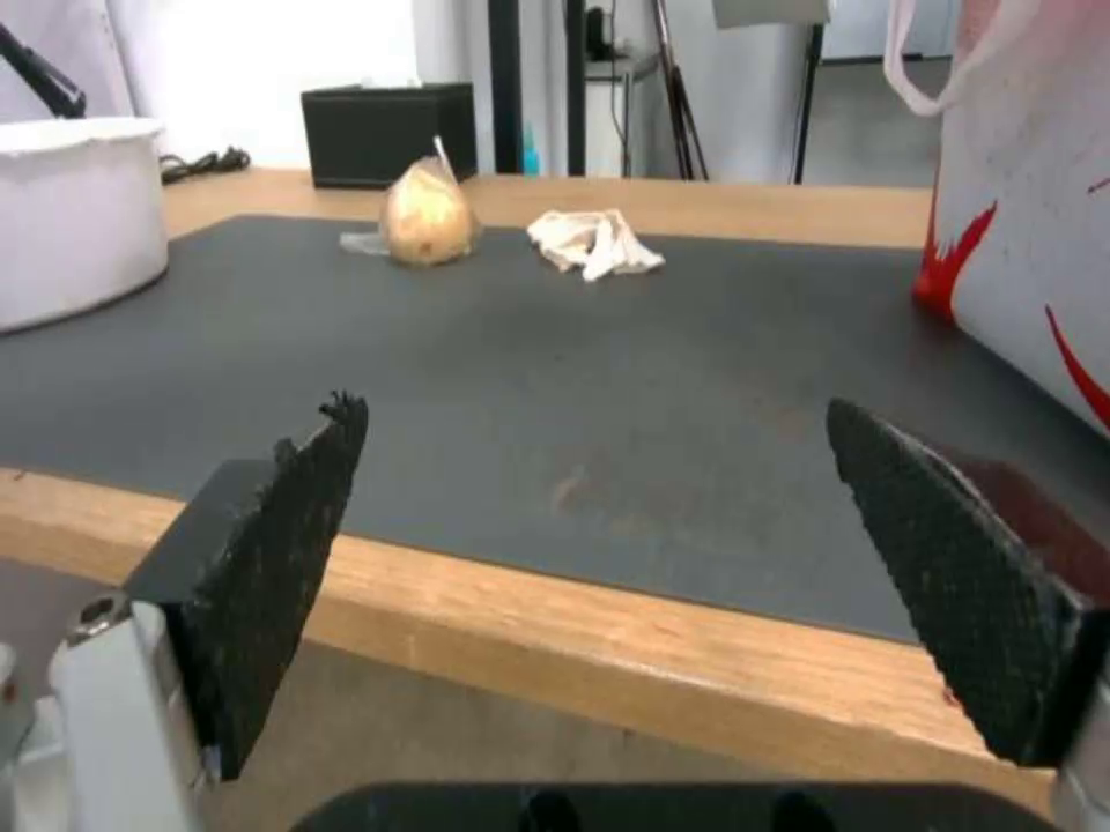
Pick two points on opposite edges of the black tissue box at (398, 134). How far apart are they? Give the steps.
True size ≈ 23.6 cm
Edge pixels: (308, 139), (474, 131)
Size in the image = √((474 - 308)² + (139 - 131)²) = 166 px
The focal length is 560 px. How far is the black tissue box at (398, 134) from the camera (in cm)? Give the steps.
Depth = focal length · true size / size in the image = 560 · 23.6 / 166 = 79.6 cm
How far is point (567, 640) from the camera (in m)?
0.195
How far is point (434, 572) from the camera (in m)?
0.222
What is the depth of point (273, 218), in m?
0.635
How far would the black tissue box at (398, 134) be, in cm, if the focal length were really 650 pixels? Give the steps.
Depth = focal length · true size / size in the image = 650 · 23.6 / 166 = 92.4 cm
